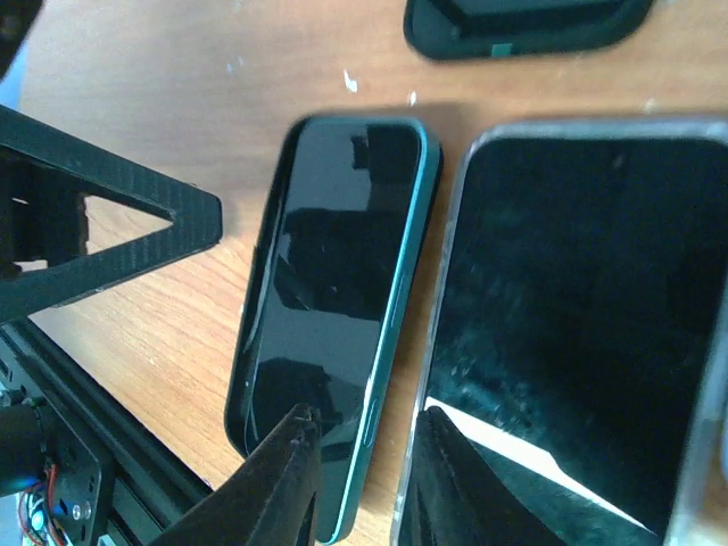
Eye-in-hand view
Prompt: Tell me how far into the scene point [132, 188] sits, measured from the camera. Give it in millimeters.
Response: around 134mm

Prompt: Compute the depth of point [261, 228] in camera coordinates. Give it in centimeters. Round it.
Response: around 19cm

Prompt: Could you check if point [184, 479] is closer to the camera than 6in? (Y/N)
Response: N

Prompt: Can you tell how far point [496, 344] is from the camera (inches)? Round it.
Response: around 5in

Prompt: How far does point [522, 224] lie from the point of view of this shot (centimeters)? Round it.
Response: around 13cm

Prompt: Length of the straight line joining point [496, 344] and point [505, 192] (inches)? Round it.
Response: around 2in

